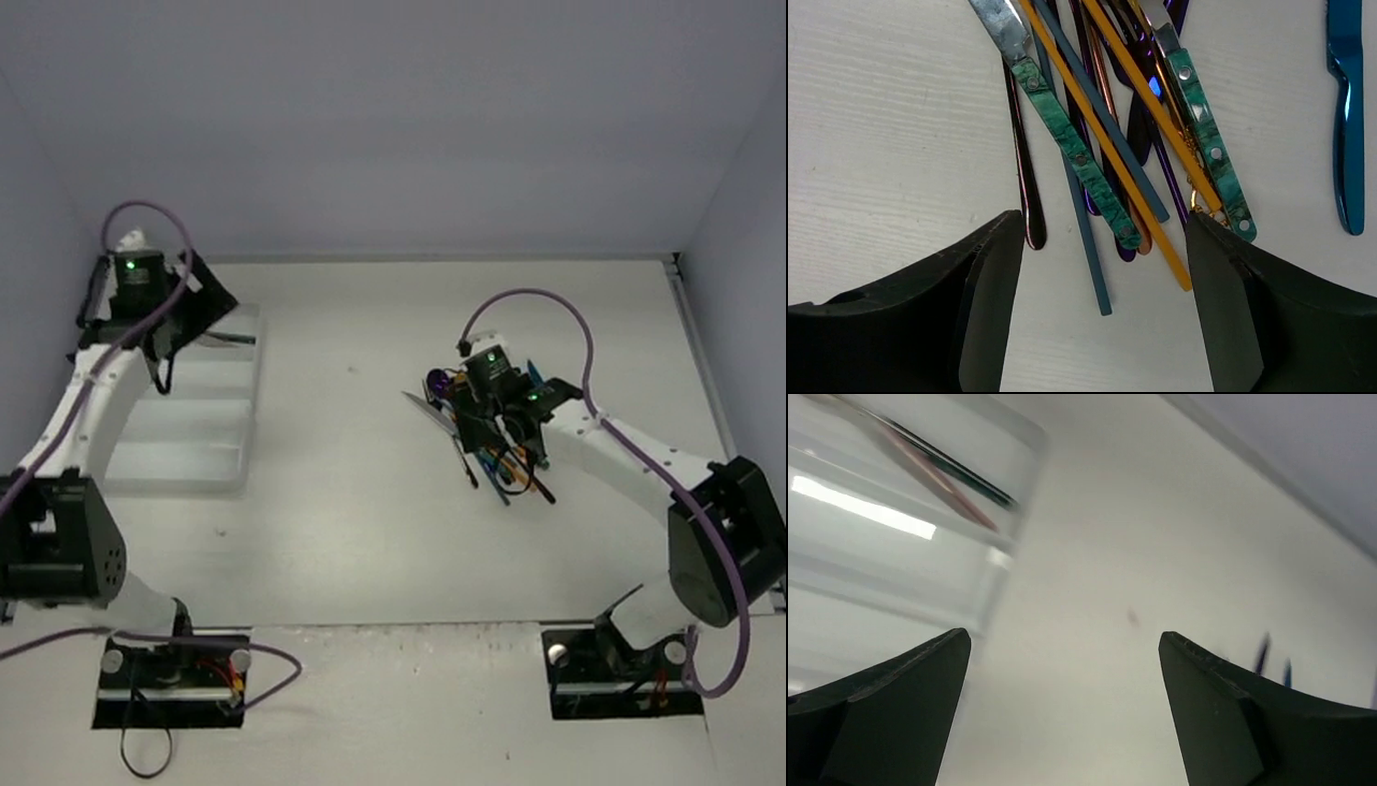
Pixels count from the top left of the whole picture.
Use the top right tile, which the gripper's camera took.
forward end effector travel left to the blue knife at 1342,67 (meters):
0.11
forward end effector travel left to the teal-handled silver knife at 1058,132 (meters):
0.07
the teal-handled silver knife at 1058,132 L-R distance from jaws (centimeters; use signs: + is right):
-2
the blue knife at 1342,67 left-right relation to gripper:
right
